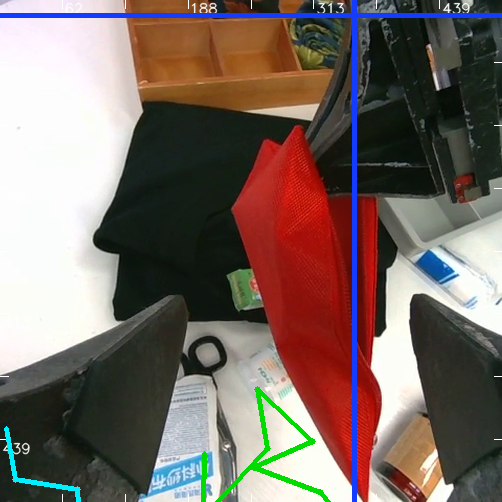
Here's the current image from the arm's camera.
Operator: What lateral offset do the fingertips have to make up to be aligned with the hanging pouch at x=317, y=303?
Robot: right: 9 millimeters
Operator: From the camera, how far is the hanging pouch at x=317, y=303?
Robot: 169 millimeters
